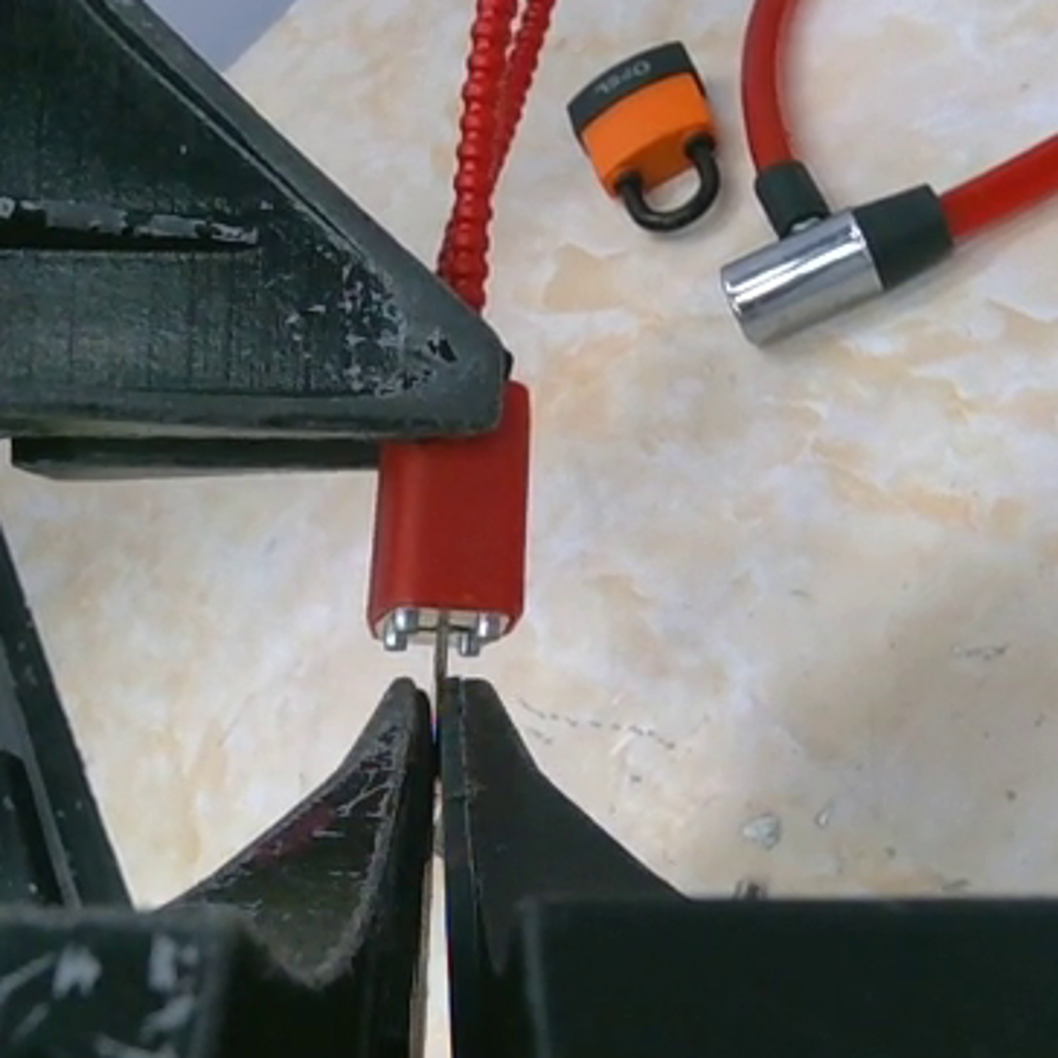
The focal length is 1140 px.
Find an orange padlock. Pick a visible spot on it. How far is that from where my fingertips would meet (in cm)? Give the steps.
Where the fingertips would meet: at (447, 702), depth ~ 14.9 cm
Orange padlock: at (640, 117), depth ~ 38.1 cm
Forward = object depth - fingertip depth = 38.1 - 14.9 = 23.2 cm
Right of the fingertips ~ 5.9 cm
Down from the fingertips ~ -16.4 cm
Distance = sqrt(forward**2 + right**2 + down**2) = sqrt(23.2**2 + 5.9**2 + (-16.4)**2) = 29.0 cm
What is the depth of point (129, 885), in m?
0.362
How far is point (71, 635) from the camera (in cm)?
44.0
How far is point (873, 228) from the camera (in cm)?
30.6
